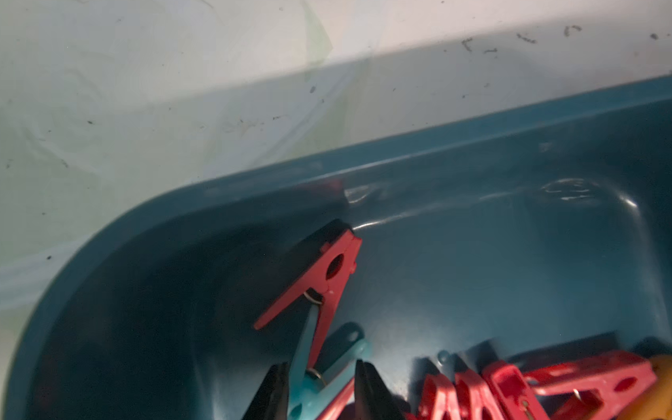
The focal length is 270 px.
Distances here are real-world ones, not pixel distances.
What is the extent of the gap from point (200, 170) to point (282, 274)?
5.7 cm

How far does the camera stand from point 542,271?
0.13 metres

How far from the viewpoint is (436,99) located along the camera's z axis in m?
0.13

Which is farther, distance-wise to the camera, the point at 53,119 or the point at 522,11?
the point at 522,11

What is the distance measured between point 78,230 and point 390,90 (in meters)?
0.15

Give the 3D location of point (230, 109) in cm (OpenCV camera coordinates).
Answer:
(-4.9, -4.3, 12.0)

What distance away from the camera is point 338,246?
0.360 feet

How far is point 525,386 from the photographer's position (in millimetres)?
118

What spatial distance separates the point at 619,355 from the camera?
12.6cm

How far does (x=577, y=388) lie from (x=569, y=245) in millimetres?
58

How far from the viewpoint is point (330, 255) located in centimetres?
10.9

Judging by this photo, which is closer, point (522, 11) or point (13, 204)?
point (13, 204)

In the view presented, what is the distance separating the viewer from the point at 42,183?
110 millimetres

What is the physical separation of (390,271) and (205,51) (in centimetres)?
12.6

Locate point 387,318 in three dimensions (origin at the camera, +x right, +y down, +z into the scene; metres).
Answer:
(0.022, 0.045, 0.119)

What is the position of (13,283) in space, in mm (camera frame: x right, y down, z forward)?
(-140, 29, 107)

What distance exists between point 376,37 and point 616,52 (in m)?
0.12

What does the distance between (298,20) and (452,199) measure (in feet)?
0.35

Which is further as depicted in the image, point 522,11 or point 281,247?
point 522,11

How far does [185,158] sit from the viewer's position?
117 mm

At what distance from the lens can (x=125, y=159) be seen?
114 millimetres
